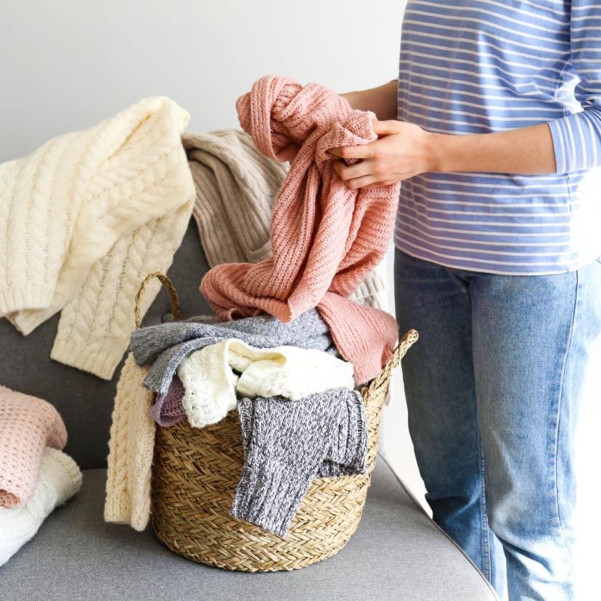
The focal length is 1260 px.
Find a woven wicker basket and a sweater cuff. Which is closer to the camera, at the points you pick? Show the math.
Woven wicker basket: pixel (216, 478), depth ≈ 199.0 cm
Sweater cuff: pixel (86, 358), depth ≈ 239.7 cm
Compare the depths: 199.0 < 239.7
Closer to the camera: woven wicker basket
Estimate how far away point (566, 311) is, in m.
2.01
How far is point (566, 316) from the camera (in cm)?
200.9
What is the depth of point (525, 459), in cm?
205.1
